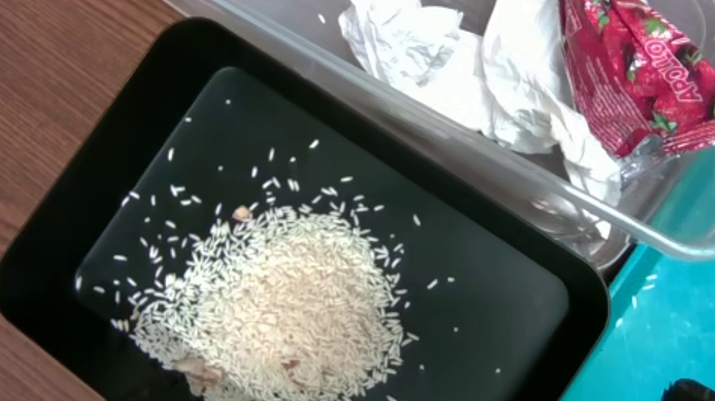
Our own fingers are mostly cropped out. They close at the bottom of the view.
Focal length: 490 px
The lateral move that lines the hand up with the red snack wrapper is 9.5 centimeters to the right.
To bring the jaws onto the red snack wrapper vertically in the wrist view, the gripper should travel 3.3 centimeters up.
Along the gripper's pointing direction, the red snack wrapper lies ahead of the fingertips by 14.3 centimeters.
